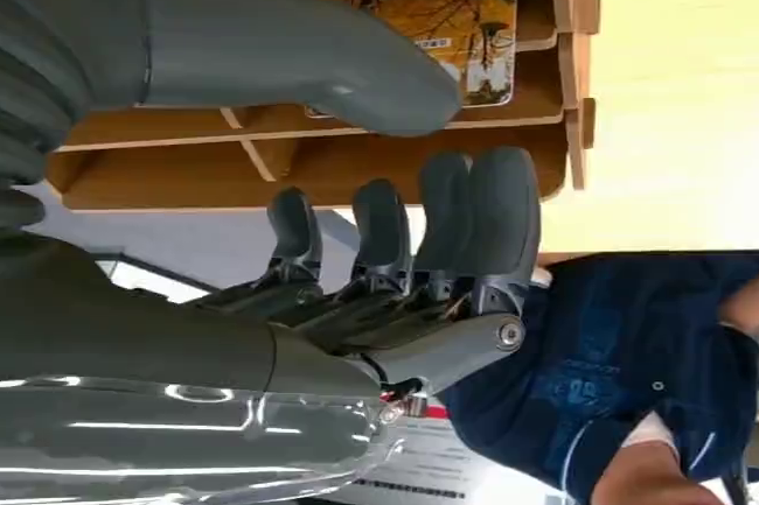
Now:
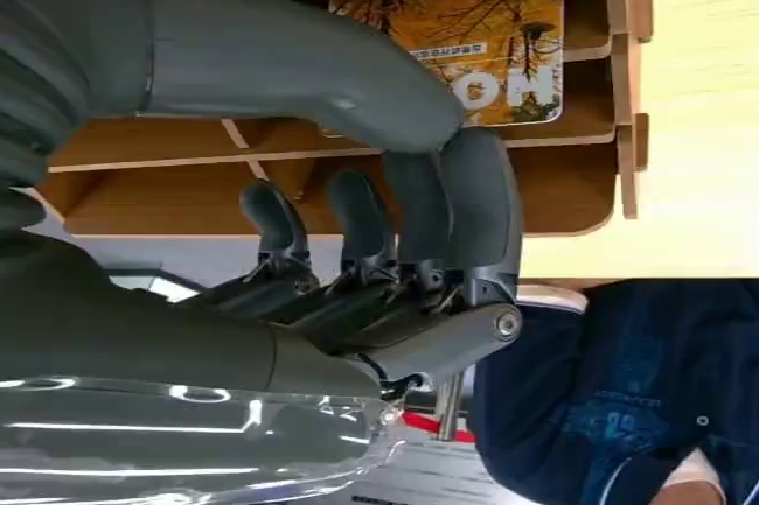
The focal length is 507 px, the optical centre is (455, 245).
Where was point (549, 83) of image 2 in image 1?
[502, 72]
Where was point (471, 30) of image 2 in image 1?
[438, 27]
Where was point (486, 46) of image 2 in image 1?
[450, 41]
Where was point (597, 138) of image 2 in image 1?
[546, 119]
